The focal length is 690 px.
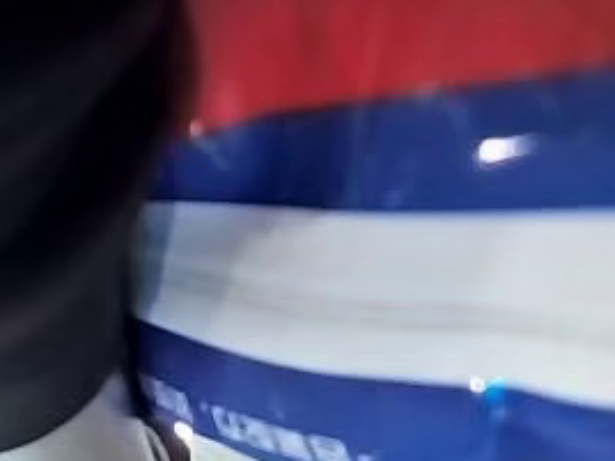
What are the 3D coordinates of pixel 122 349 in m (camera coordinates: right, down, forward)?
(-0.023, 0.015, 0.085)

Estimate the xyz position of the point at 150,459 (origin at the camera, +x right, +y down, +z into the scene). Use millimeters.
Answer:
(-24, 35, 101)

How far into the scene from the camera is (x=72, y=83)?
60 millimetres

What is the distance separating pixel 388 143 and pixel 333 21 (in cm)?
1.3

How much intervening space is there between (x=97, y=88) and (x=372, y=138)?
2.6cm

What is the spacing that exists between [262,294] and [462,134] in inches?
0.96

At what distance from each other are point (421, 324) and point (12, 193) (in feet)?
0.129

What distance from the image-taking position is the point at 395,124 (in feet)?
0.229

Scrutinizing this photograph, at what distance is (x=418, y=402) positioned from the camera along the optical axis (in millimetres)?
67

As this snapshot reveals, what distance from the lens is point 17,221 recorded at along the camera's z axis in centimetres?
6.3

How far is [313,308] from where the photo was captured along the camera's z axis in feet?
0.235

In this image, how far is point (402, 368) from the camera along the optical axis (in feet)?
0.222

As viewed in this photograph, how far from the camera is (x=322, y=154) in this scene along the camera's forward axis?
0.071 metres

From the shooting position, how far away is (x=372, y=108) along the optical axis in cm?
7.1

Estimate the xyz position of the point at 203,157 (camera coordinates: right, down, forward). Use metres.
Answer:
(-0.011, -0.008, 0.076)

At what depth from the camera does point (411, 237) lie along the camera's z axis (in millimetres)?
67
